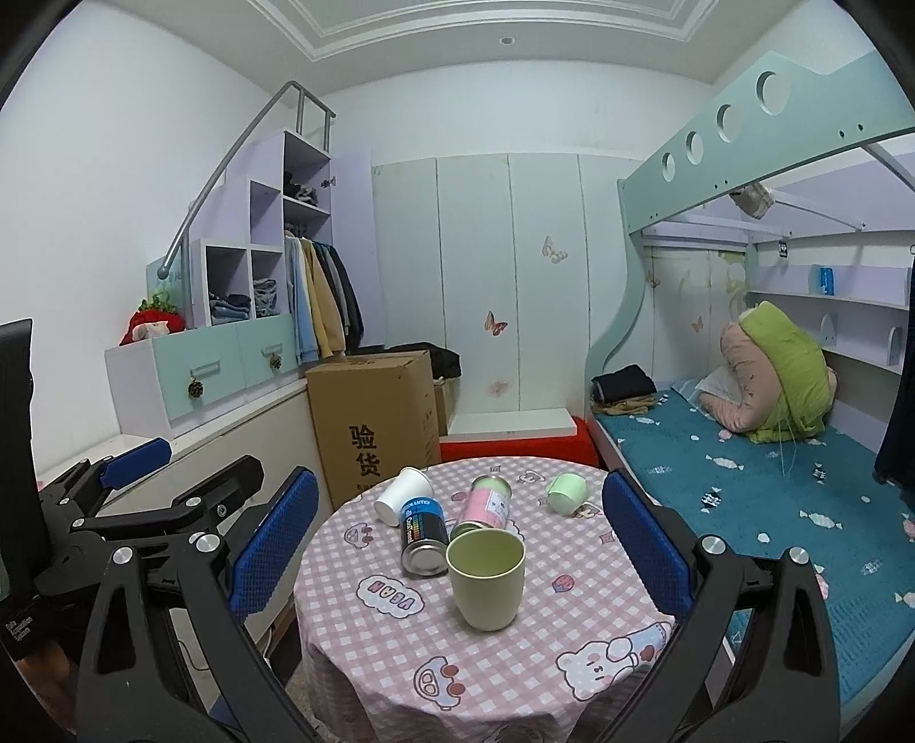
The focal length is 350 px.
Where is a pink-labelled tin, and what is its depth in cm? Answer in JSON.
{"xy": [490, 494], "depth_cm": 49.7}
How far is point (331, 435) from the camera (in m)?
1.346
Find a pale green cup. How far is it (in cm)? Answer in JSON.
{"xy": [484, 558], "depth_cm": 35.3}
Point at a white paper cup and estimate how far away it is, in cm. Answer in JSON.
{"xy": [411, 483], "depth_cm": 55.8}
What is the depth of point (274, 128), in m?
1.690
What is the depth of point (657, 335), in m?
1.788
